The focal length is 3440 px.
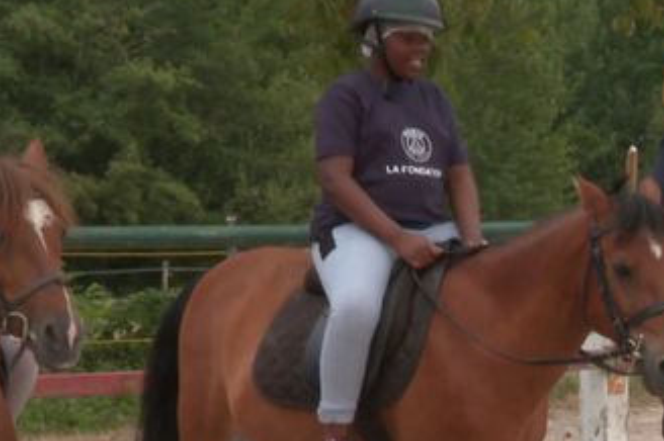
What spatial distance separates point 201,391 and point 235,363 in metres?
0.52

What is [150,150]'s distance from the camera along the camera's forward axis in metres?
65.6

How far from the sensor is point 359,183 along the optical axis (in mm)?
11864

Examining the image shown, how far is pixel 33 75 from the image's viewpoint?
63988 mm

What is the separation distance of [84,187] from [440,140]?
48680mm

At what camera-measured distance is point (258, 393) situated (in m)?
12.1

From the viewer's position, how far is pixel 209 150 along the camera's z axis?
65.2m

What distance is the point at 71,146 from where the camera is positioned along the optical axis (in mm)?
62862

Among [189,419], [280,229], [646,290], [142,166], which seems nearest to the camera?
[646,290]

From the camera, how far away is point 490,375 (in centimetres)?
1093

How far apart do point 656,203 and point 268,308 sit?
2.25 m

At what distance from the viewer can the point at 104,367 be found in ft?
84.0

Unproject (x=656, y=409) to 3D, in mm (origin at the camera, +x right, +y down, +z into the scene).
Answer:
(2779, 1619, 29373)

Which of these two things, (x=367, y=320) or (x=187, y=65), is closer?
(x=367, y=320)

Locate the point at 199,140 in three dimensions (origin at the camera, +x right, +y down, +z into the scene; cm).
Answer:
(-242, -146, 6287)

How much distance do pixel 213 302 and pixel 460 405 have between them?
2371 mm

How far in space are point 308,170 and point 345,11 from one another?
43.9m

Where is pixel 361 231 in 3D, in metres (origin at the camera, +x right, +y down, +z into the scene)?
(0.10, 0.04, 11.74)

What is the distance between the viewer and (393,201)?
11830mm

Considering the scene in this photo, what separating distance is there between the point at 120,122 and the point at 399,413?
2027 inches

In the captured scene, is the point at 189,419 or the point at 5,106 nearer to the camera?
the point at 189,419

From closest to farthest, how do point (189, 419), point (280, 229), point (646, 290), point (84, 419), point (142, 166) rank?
point (646, 290) < point (189, 419) < point (280, 229) < point (84, 419) < point (142, 166)

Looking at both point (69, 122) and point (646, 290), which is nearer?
point (646, 290)
